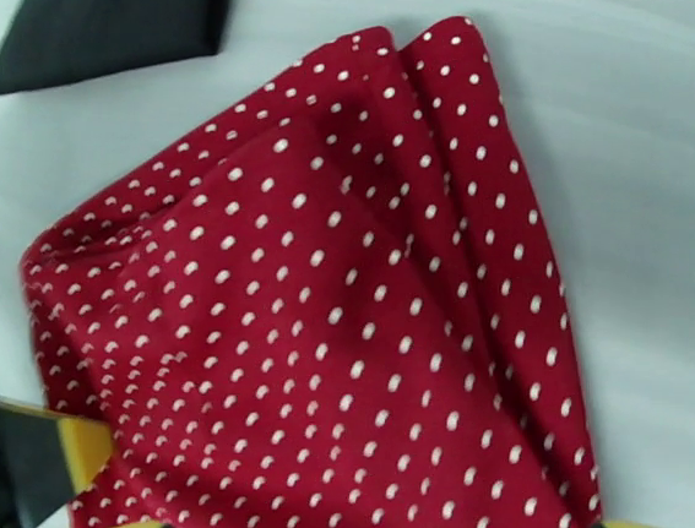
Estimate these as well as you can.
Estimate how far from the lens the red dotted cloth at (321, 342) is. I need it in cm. 18.1
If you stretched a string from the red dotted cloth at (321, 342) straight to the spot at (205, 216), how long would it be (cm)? 6.5
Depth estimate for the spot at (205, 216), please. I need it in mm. 192
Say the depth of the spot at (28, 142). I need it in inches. 11.8
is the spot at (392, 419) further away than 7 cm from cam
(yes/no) yes
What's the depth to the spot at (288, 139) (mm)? 183
